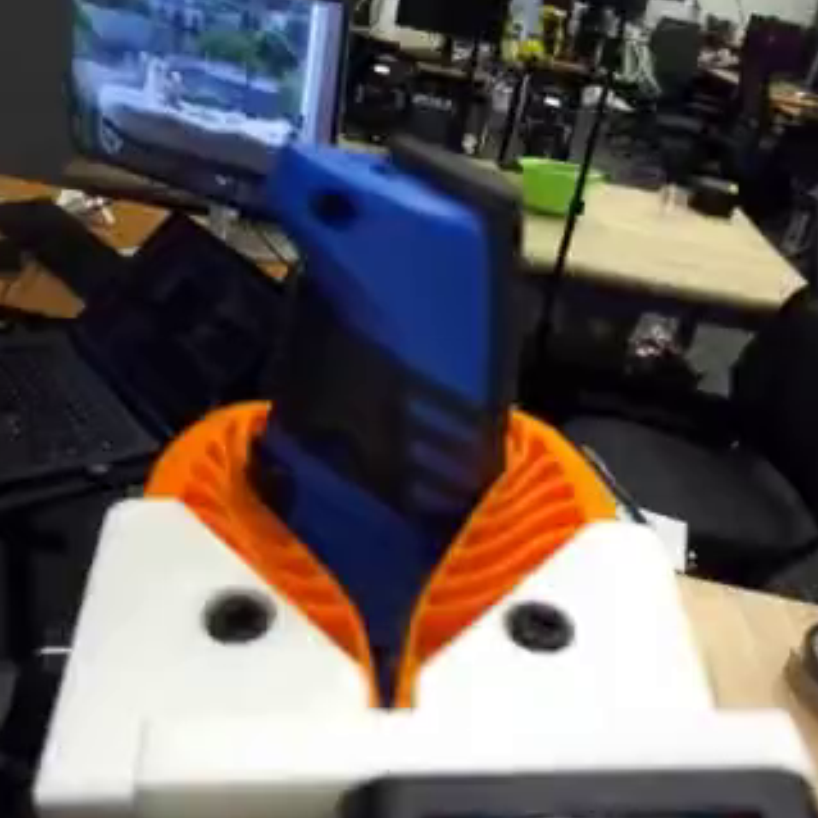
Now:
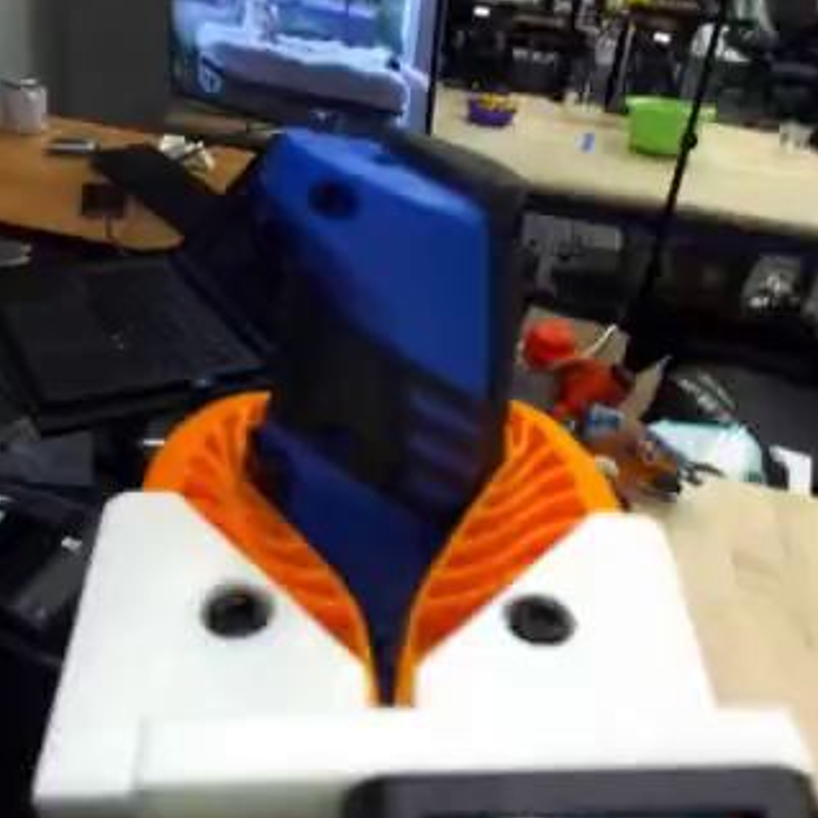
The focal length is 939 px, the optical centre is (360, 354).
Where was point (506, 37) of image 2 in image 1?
[406, 90]
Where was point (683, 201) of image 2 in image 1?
[572, 260]
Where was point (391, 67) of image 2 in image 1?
[290, 139]
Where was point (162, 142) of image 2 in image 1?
[61, 196]
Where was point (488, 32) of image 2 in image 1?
[388, 88]
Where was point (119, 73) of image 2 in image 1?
[16, 113]
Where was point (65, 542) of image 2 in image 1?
out of view
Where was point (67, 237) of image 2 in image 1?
out of view
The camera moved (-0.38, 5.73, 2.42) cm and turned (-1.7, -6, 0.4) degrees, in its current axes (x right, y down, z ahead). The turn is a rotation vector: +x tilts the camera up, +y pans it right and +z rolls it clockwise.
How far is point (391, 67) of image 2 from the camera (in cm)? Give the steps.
Same point in image 1: (290, 139)
Lens distortion: small
With the camera's turn undone = (290, 139) rotated by (1.7, 6, -0.4) degrees = (387, 110)
Disparity in y = 110 − 67 = 43 px
Pixels from centre = 110 − 354 = -244 px
Depth = (focal length × move down − pixels from centre × move ahead) / disparity = (939 × 5.73 − (-244) × 2.42) / 43 = (5380.47 − (-590.48)) / 43 = 5970.95 / 43 = 138.9 cm
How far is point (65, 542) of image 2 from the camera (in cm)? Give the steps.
Same point in image 1: out of view, so can't triangulate
Depth ≈ 39.4 cm
